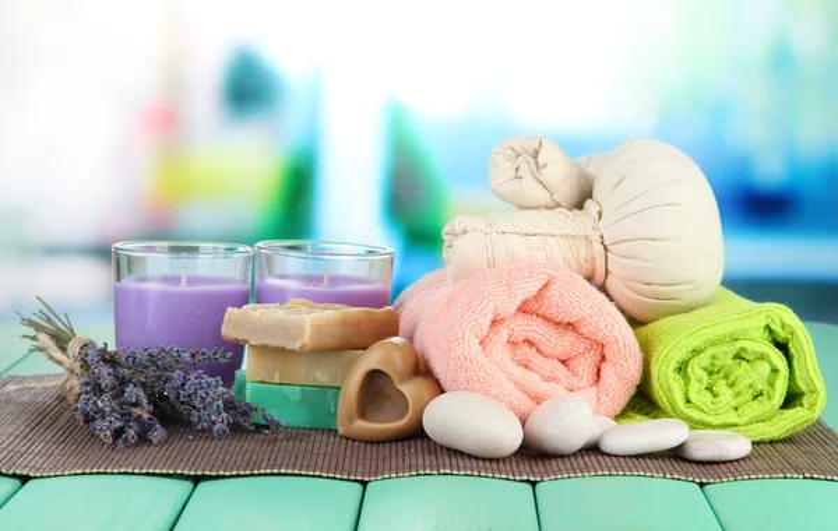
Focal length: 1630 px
Of the point at [615, 446] and the glass candle holder @ [180, 296], which has the smaller depth?
The point at [615, 446]
Distance from the pink rolled towel @ [524, 336] to the herbal massage ball @ [608, 229]? In inches, please.
3.2 inches
How far is the green rolled towel @ [729, 369] from the heart-shaped soap @ [386, 393]? In inches, please.
7.1 inches
Distance of the heart-shaped soap @ [386, 393] from the lens? In inches, please.
33.2 inches
Depth reading at the pink rolled towel @ [524, 336]? In inches, please.
33.3 inches
Measure how far the glass candle holder @ [180, 296] and the lavender bouquet @ [138, 384] are from each other. In inches, please.
4.6 inches
I'm checking: the lavender bouquet @ [138, 384] further than 52 inches from the camera? (Y/N)
N
